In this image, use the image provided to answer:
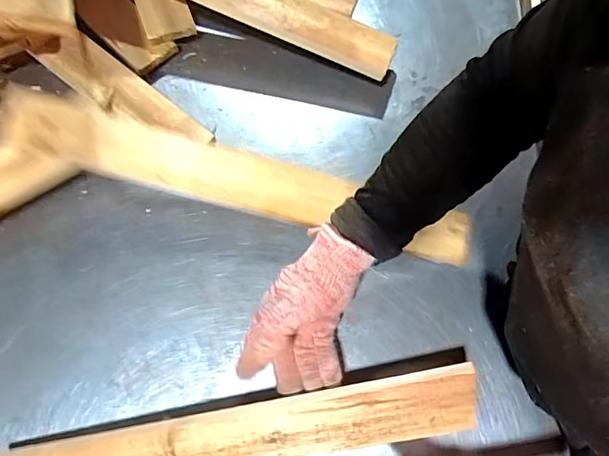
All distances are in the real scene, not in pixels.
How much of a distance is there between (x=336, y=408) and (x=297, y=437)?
0.046 meters

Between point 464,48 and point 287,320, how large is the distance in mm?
431

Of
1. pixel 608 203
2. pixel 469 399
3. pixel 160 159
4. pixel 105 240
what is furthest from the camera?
pixel 105 240

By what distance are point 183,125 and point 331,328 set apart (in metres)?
0.290

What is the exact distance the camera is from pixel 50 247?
537 mm

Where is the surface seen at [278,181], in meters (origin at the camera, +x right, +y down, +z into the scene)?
(-0.028, -0.049, 0.504)

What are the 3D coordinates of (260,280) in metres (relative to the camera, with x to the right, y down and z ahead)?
(-0.049, 0.059, 0.520)

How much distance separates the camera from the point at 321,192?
504mm

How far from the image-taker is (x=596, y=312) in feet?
0.652

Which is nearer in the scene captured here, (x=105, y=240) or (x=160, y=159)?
(x=160, y=159)

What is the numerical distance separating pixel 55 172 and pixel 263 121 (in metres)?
0.239

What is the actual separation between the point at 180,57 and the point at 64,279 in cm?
30.9

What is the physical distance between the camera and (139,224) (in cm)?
54.2

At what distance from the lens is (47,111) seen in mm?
480

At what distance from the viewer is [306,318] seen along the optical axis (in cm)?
40.1

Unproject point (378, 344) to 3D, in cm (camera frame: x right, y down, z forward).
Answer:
(8.0, 12.7, 50.3)

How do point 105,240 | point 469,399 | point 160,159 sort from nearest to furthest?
point 469,399 → point 160,159 → point 105,240

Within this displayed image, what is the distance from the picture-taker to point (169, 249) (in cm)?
53.4

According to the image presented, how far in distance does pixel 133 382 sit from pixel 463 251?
0.381 meters

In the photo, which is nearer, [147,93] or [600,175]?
[600,175]

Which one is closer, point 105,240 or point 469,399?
point 469,399

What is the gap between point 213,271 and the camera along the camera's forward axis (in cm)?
52.7

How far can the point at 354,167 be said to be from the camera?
0.563 m
